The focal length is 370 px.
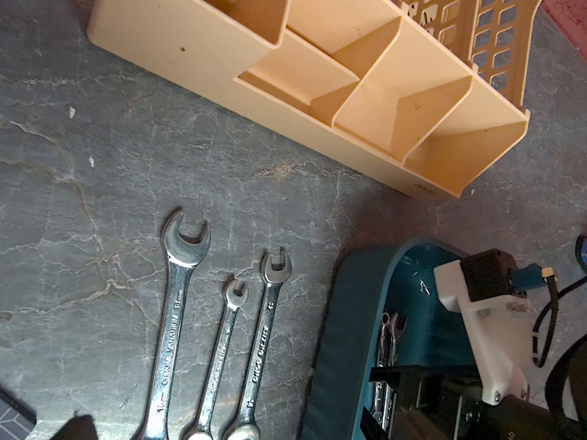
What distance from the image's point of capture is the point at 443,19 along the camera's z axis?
0.32m

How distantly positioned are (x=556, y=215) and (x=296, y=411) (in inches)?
19.69

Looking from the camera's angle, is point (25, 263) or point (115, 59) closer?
point (25, 263)

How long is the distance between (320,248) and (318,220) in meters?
0.02

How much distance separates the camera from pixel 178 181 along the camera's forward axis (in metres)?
0.25

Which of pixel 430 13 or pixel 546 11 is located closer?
pixel 430 13

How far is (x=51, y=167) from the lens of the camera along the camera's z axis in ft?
0.66

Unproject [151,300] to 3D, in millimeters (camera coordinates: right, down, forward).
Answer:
(-96, 51, 236)

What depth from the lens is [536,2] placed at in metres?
0.35

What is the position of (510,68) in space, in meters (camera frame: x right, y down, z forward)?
(0.187, -0.125, 0.354)

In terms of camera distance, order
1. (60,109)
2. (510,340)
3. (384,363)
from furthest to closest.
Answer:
(384,363) > (510,340) > (60,109)

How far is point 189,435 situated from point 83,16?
0.877 ft

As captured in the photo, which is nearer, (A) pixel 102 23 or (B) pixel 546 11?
(A) pixel 102 23

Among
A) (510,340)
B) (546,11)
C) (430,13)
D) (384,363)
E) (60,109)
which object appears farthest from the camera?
(546,11)

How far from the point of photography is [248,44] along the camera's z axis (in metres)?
0.18

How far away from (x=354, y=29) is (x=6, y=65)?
215 millimetres

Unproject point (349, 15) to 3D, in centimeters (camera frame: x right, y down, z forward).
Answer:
(3.4, -12.3, 24.4)

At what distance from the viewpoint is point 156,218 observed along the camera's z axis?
238mm

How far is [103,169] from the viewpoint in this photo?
0.715 ft

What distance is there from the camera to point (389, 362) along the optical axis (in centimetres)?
37.4

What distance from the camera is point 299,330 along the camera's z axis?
1.019 feet

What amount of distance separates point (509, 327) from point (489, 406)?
0.05 m

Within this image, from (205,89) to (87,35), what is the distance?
0.250 feet
